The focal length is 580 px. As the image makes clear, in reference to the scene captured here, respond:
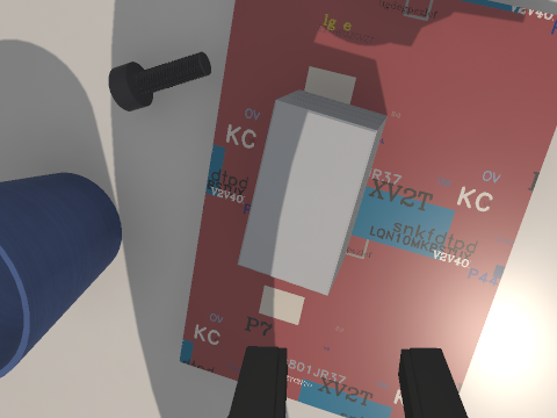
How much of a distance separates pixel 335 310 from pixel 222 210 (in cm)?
8.0

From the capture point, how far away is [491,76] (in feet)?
0.82

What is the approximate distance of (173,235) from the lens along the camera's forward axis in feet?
1.08

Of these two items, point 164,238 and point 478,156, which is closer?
point 478,156

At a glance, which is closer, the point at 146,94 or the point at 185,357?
the point at 146,94

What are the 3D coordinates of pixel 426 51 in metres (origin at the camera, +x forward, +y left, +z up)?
(0.255, -0.066, 0.070)

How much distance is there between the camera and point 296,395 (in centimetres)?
32.9

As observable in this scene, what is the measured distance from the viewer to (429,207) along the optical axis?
0.903ft

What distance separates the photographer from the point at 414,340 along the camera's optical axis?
298 mm

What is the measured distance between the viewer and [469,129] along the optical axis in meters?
0.26

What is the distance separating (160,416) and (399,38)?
271 mm

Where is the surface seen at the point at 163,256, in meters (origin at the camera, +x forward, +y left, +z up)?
(0.337, 0.066, -0.027)

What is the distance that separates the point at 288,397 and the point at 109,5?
232 mm

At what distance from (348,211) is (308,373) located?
4.75 inches

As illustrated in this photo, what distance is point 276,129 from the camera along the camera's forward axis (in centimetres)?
24.2

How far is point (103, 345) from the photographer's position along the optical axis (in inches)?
14.52
